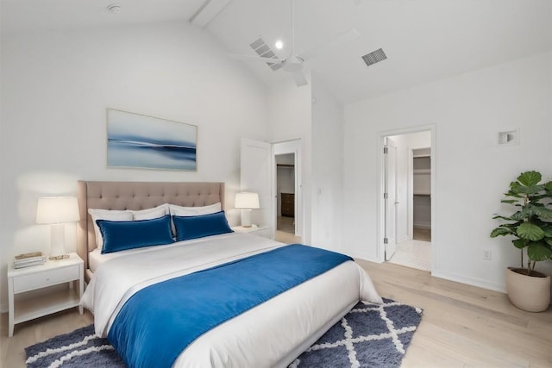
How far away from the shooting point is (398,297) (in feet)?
9.74

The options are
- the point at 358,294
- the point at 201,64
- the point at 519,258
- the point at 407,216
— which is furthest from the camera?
the point at 407,216

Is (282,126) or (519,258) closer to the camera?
(519,258)

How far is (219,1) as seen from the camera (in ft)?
11.0

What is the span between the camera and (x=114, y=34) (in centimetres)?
313

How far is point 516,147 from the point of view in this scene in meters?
3.02

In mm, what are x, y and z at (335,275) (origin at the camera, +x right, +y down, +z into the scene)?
(520, 805, 2248)

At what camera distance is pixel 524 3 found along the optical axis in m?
2.51

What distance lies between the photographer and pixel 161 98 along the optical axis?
3.55 metres

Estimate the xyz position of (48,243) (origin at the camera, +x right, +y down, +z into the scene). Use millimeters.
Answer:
(-2418, 633, 2717)

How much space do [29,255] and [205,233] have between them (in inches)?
66.0

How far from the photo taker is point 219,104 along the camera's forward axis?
13.8 feet

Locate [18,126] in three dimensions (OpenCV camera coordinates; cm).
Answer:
(-255, -57, 253)

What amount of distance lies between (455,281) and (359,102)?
10.1ft

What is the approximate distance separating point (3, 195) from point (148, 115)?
168 cm

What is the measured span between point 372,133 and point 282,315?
3.52 meters

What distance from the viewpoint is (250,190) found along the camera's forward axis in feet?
14.5

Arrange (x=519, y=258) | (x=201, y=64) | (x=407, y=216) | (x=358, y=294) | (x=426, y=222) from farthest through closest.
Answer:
(x=426, y=222)
(x=407, y=216)
(x=201, y=64)
(x=519, y=258)
(x=358, y=294)

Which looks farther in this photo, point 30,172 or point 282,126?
point 282,126

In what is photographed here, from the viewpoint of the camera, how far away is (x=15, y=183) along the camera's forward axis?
2514 mm

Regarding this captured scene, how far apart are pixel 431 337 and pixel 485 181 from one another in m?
2.14

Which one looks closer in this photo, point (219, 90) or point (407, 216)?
point (219, 90)

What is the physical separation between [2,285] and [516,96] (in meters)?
5.91
